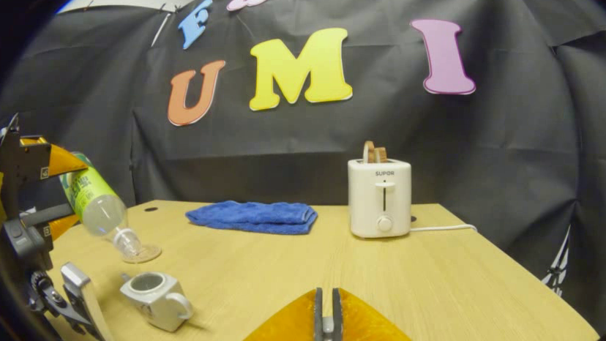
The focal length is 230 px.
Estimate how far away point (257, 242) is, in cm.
45.8
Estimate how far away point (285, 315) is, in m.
0.103
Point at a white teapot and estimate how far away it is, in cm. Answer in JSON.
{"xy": [155, 297], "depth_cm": 15.3}
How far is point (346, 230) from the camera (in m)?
0.525
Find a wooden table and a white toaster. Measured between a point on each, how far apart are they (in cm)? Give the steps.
Wooden table: at (446, 293), depth ≈ 24.0 cm
White toaster: at (379, 197), depth ≈ 43.7 cm
Difference in the image plane ≈ 14.0 cm
Depth difference = 43.7 − 24.0 = 19.7 cm
Distance = √(difference in the image plane² + depth difference²) = √(14.0² + 19.7²) = 24.2 cm
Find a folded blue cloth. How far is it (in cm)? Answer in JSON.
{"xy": [252, 216], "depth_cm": 55.5}
